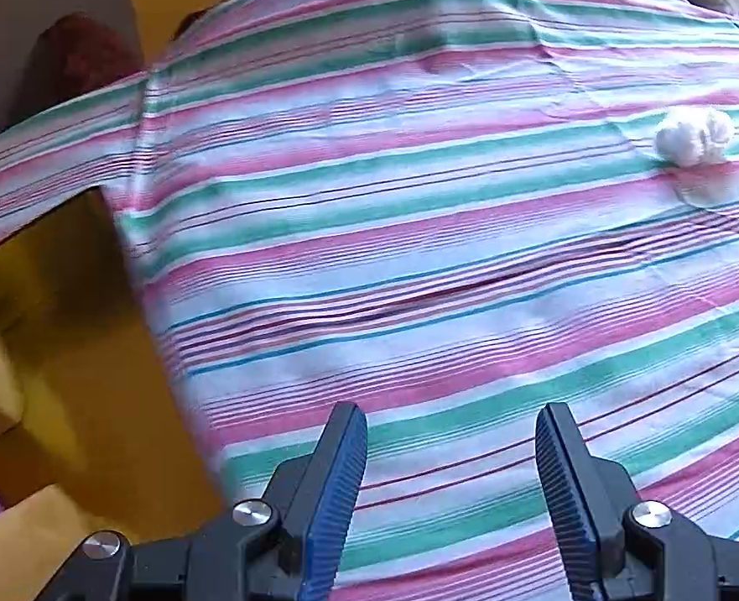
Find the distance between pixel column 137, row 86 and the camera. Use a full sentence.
In camera coordinates, pixel column 137, row 86 has a depth of 415 mm.

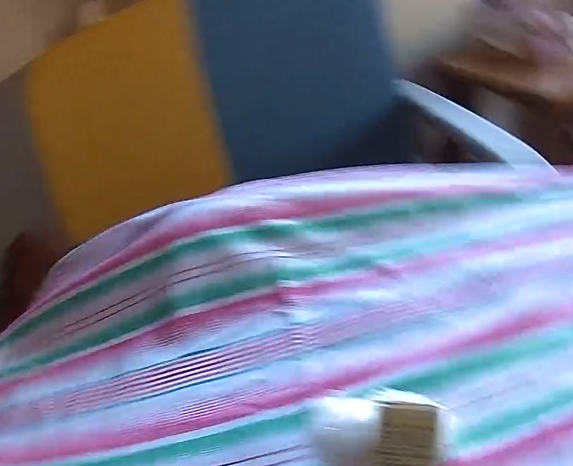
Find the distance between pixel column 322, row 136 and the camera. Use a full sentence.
In camera coordinates, pixel column 322, row 136 has a depth of 854 mm.

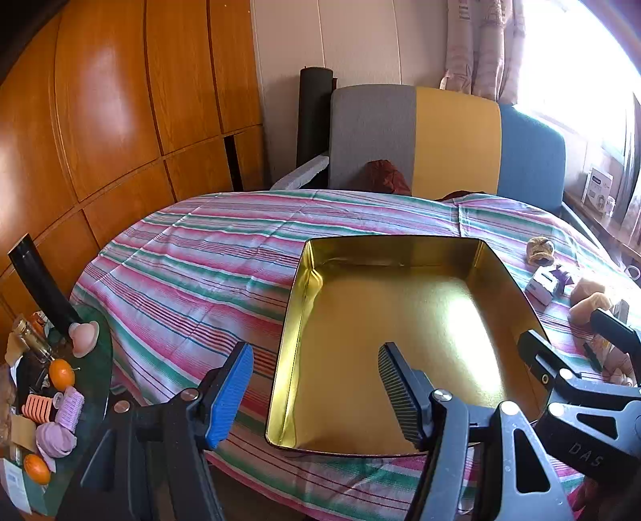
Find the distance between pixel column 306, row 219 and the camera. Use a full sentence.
In camera coordinates, pixel column 306, row 219 has a depth of 503 mm.

